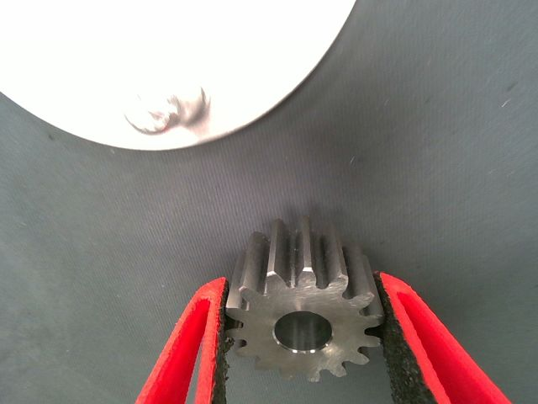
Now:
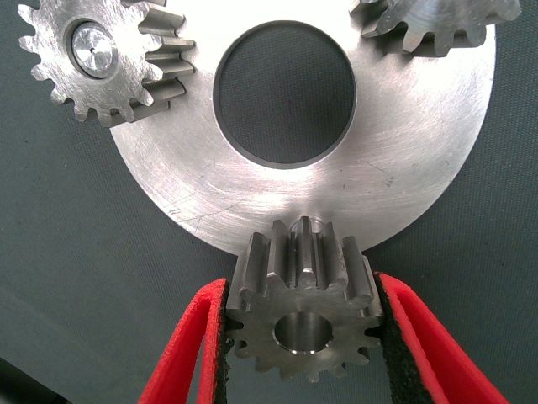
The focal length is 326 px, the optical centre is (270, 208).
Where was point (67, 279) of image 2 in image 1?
out of view
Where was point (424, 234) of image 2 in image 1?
[345, 89]
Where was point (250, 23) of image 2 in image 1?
out of view
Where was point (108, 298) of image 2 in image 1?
out of view
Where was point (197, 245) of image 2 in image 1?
[56, 140]
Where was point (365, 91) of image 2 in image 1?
out of view
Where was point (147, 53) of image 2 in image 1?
out of view
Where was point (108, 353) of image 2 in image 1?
out of view
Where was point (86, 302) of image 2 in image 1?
out of view
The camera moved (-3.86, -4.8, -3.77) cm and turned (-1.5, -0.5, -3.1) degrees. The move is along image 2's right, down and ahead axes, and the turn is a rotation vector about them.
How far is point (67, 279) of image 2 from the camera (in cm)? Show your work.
Same point in image 1: out of view, so can't triangulate
Depth by eye ≈ 17.0 cm
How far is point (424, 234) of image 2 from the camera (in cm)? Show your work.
Same point in image 1: (345, 89)
Lens distortion: small
Corrected for the turn = (345, 89) rotated by (1.5, 0.5, 3.1) degrees = (355, 83)
Parallax in y = 83 - 234 = -151 px
Pixels from centre = 83 - 208 = -125 px
Depth = (focal length * move down - pixels from centre * move ahead) / parallax = (326 * (-4.8) - (-125) * (-3.77)) / (-151) = (-1564.8 - 471.25) / (-151) = -2036.05 / (-151) = 13.5 cm
